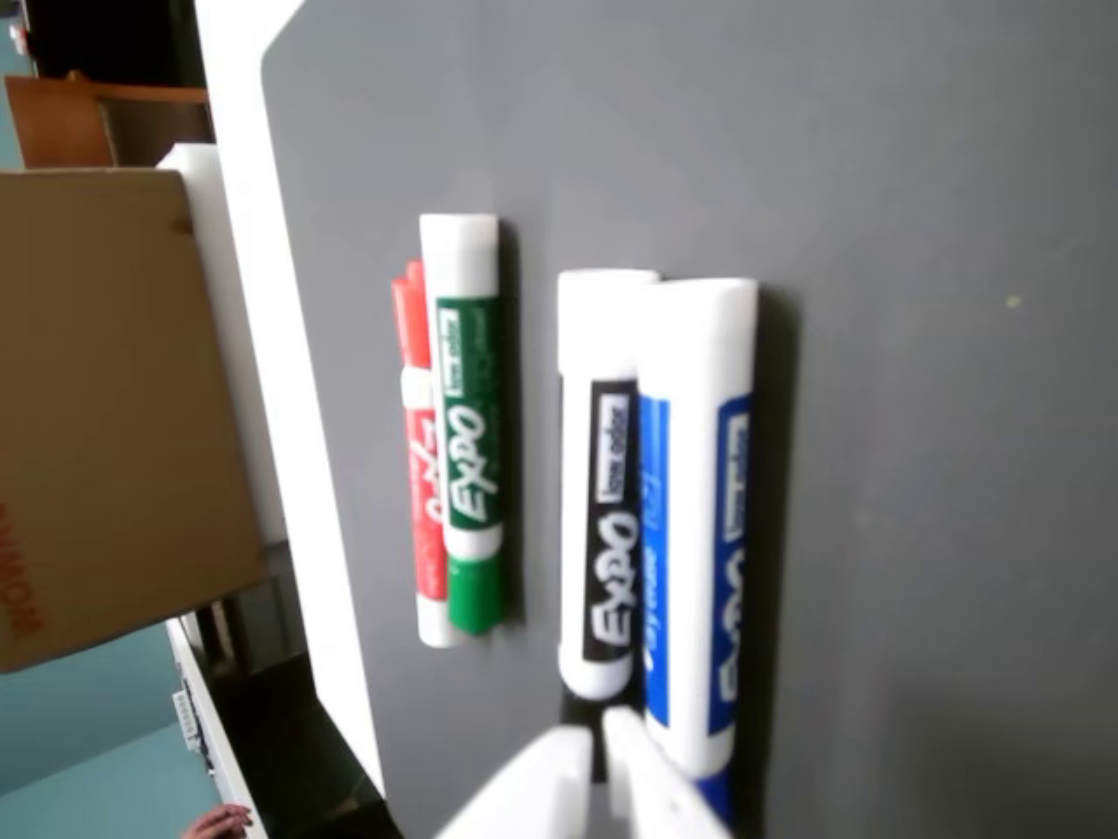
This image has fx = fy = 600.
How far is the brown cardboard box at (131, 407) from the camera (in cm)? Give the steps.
Real span ≈ 44.9 cm
Edge pixels: (131, 170), (131, 631)
Apparent span = 631 - 170 = 461 px
Depth = focal length * real span / apparent span = 600 * 44.9 / 461 = 58.4 cm
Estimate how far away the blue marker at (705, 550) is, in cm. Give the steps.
Real span ≈ 1.7 cm
Edge pixels: (643, 547), (744, 552)
Apparent span = sqrt((744 - 643)^2 + (552 - 547)^2) = 101 px
Depth = focal length * real span / apparent span = 600 * 1.7 / 101 = 10.1 cm
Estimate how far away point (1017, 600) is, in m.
0.079
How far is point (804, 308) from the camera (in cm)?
9.3
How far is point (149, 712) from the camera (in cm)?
278.4
